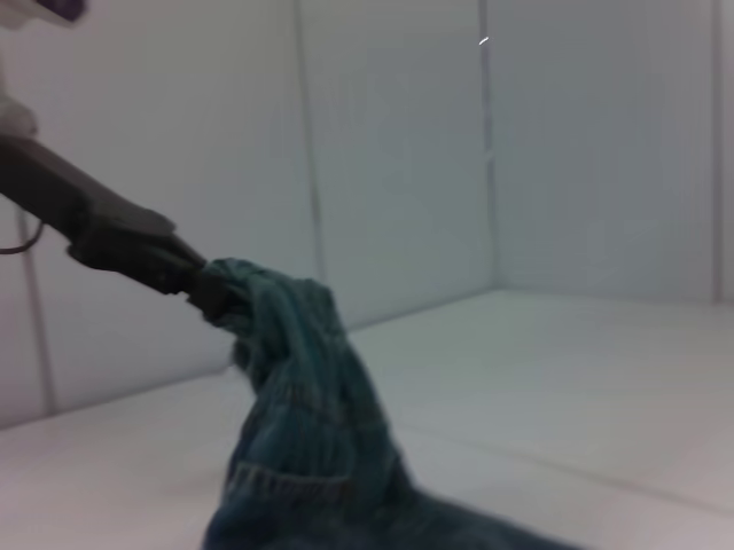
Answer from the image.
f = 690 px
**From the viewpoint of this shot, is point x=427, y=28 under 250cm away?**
Yes.

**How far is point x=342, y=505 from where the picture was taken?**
Maybe 41.4cm.

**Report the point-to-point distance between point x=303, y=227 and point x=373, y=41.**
Just about 30.1cm.

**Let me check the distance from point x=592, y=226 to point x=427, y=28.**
That's roughly 41.0cm.

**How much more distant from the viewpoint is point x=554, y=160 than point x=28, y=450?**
Estimated 46.8cm.

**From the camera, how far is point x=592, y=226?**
Looks like 111.6cm.

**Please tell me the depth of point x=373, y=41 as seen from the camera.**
103.6cm, roughly.

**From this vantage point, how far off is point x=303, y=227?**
Somewhere near 98.4cm.

